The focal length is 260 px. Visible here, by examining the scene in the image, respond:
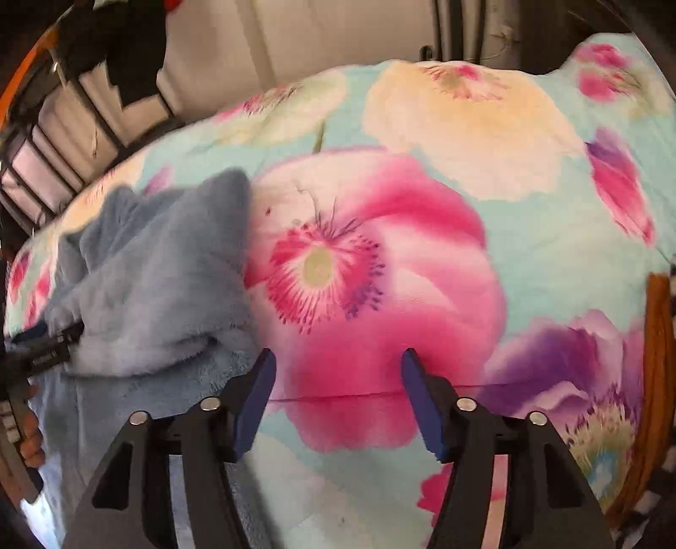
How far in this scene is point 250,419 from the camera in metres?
0.076

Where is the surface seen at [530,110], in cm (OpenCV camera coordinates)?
(18.8, -17.6, 16.0)

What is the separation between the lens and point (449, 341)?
11.7 centimetres

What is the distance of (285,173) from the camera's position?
18.3cm

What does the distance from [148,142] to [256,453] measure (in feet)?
2.647

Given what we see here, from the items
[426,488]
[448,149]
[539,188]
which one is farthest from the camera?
[448,149]

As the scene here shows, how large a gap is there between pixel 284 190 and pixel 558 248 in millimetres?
192

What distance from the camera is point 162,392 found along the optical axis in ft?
0.392

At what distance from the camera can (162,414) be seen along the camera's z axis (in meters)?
0.114

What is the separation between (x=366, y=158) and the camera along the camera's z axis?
0.175 m

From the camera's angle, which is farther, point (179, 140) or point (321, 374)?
point (179, 140)

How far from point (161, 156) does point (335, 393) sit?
338mm

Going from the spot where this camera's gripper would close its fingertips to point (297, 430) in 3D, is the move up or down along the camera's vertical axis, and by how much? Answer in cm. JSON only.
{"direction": "down", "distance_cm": 3.3}

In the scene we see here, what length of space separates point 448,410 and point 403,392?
0.039 meters

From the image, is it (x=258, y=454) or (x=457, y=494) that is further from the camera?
(x=258, y=454)

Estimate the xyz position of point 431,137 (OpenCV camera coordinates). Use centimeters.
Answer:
(7.1, -11.8, 17.2)

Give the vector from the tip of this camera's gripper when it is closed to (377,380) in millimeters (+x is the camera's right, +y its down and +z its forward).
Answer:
(16, 8, -13)

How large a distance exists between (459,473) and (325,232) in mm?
141

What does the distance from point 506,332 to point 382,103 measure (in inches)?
8.41

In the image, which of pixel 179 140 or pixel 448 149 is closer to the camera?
pixel 448 149

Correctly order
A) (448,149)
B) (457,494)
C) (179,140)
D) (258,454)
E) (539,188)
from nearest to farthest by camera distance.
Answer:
1. (457,494)
2. (258,454)
3. (539,188)
4. (448,149)
5. (179,140)

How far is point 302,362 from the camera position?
0.127 m

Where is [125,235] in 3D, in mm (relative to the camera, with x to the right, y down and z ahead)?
(-211, -51, 186)

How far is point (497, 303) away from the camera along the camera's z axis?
4.68 inches

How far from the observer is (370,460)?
0.325ft

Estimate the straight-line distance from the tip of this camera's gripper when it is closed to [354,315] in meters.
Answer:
0.023

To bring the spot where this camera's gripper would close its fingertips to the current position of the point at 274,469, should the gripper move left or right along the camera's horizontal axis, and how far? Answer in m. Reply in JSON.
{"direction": "left", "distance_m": 0.034}
